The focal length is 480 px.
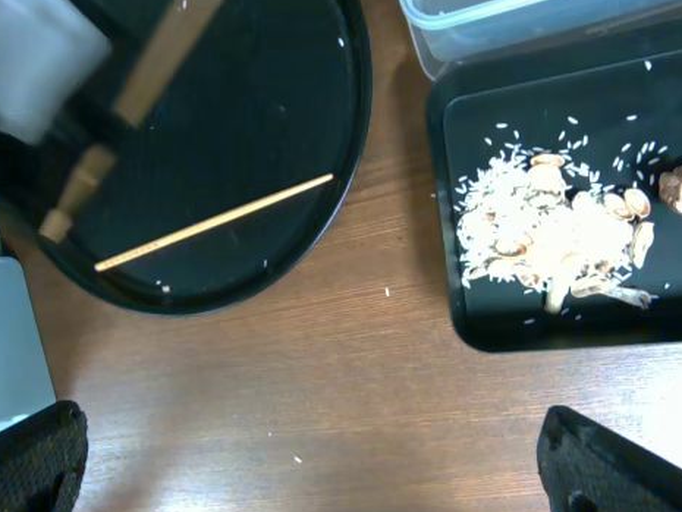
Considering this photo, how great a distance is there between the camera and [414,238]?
364 millimetres

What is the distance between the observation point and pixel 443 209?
34.7cm

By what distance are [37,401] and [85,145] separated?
32.5 centimetres

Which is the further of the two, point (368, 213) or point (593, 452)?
point (368, 213)

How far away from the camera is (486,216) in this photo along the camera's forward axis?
1.136 ft

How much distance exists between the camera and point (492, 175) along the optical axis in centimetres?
34.4

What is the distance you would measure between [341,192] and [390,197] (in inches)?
1.53

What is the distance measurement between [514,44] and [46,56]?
0.279 m

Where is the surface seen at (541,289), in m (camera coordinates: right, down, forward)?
(0.140, 0.024, 0.342)

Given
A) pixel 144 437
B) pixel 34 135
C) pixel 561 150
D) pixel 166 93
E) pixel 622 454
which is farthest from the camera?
pixel 144 437

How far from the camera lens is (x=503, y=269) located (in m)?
0.346

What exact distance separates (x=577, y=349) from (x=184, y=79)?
373 millimetres

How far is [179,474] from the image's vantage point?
43.2 centimetres

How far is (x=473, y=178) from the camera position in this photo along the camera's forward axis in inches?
13.73

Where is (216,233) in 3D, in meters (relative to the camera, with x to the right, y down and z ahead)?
(-0.107, -0.019, 0.401)

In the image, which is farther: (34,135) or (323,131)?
(323,131)

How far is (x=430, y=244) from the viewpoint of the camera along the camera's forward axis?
36.1 cm

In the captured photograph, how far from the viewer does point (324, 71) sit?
1.204 ft

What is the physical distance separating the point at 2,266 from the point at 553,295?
48.8 cm

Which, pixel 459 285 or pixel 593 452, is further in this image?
pixel 459 285

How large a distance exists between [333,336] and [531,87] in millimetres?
233

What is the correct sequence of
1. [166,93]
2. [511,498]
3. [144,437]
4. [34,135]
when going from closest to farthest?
[34,135] → [511,498] → [166,93] → [144,437]

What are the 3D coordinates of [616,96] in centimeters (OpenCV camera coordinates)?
(18.2, -10.6, 32.4)
